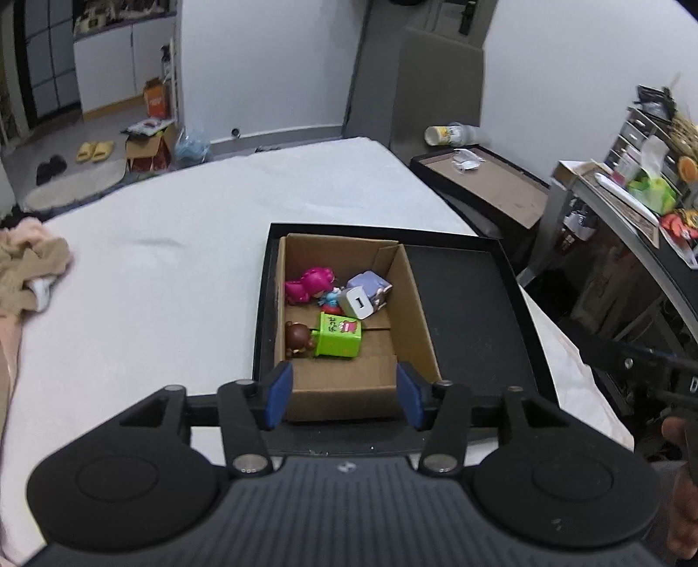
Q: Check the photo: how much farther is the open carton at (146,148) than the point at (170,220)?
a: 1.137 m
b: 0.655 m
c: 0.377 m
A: b: 0.655 m
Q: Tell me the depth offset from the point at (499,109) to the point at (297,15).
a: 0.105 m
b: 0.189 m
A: b: 0.189 m
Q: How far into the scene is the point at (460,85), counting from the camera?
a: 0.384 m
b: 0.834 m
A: b: 0.834 m
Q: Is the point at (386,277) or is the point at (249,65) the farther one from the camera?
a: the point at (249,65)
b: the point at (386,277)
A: a: the point at (249,65)
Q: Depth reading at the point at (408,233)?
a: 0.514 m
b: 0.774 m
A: a: 0.514 m
